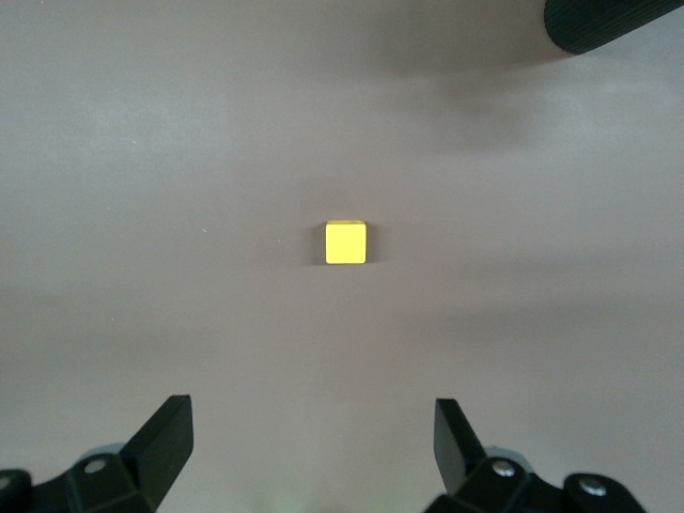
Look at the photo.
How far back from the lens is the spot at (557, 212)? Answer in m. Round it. It's about 0.56 meters away.
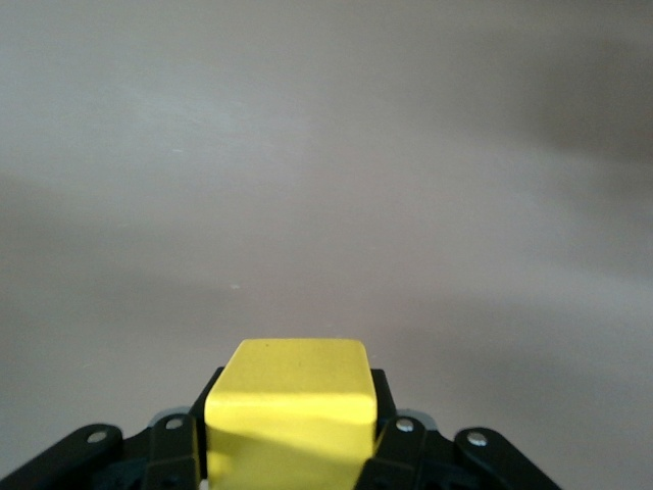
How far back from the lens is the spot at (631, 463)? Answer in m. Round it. It's about 0.37 meters away.
